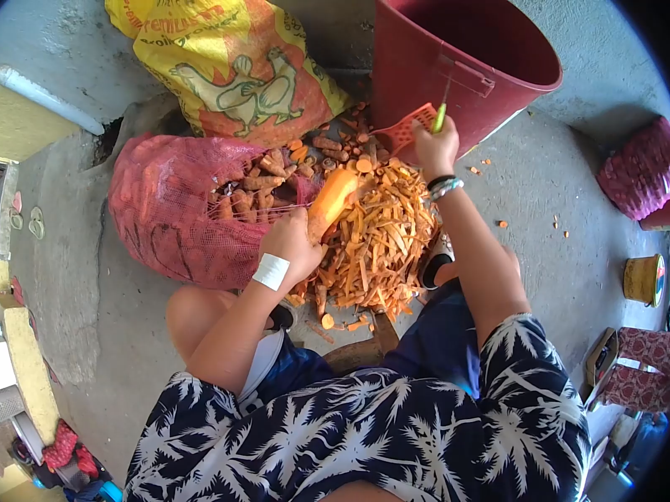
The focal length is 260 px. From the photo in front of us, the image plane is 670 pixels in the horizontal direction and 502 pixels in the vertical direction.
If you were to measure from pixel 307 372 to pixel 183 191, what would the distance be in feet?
1.751

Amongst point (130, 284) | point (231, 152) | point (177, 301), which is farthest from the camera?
point (130, 284)

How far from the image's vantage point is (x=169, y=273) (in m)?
0.634

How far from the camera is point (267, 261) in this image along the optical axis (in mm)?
303

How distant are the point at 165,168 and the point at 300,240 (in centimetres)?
54.9

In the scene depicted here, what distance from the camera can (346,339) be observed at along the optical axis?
78.9 cm

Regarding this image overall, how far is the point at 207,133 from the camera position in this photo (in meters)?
0.644

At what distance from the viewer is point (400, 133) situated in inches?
14.55

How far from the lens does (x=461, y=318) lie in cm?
34.9

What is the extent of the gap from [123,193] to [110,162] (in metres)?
0.623

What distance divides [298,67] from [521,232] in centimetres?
92.7

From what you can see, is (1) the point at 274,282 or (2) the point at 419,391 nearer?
(2) the point at 419,391

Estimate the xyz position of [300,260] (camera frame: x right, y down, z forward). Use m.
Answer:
(-0.042, 0.012, 0.309)

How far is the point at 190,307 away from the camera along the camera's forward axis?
0.316 meters

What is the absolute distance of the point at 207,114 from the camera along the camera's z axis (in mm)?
575

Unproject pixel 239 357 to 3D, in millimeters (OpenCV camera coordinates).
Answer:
(-114, 131, 281)

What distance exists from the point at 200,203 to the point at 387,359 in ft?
1.844

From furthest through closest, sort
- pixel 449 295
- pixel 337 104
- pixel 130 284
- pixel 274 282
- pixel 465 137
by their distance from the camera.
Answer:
pixel 130 284
pixel 337 104
pixel 465 137
pixel 449 295
pixel 274 282

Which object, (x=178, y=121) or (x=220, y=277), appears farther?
(x=178, y=121)

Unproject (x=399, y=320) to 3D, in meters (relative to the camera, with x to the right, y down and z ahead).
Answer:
(0.207, 0.220, 0.783)

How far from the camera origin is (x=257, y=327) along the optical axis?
0.295m

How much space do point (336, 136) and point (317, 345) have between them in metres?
0.698

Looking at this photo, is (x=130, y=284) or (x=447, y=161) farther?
(x=130, y=284)
